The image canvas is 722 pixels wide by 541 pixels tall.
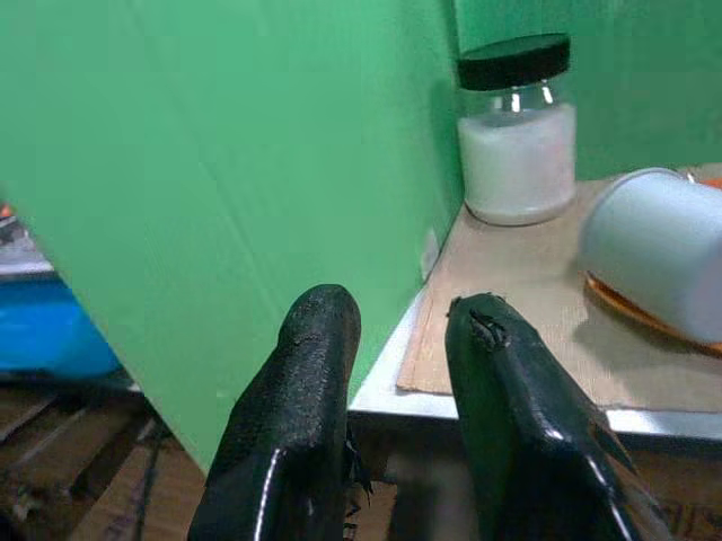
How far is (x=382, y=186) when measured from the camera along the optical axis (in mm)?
342

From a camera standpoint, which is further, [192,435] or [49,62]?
[192,435]

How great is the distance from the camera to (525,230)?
0.435 meters

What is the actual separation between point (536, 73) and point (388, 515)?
1.302ft

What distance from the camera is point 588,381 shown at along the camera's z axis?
271mm

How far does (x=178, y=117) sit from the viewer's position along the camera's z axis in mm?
189

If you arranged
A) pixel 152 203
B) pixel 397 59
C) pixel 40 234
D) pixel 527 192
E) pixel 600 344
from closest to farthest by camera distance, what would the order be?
pixel 40 234
pixel 152 203
pixel 600 344
pixel 397 59
pixel 527 192

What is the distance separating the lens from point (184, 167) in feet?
0.628

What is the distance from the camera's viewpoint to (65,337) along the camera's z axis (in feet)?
1.057

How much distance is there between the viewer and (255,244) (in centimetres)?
22.7

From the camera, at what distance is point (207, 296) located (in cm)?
20.2

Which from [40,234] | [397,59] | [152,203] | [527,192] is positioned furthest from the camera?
[527,192]

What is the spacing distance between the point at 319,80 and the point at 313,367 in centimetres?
24.5

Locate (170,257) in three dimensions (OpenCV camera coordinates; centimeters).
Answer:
(-7.9, -0.7, 18.7)

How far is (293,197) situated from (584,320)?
8.35 inches

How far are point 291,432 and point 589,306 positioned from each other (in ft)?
1.032

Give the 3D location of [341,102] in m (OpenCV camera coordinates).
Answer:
(-0.015, -0.111, 0.296)

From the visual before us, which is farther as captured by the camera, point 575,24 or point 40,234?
point 575,24

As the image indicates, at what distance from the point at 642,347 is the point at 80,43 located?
32.3 centimetres

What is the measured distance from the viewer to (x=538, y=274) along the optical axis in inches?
14.60

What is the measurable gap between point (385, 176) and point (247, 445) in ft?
0.990

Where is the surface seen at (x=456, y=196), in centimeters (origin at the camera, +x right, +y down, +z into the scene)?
(9.4, -7.9, 47.1)

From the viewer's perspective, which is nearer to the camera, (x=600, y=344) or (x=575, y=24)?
(x=600, y=344)
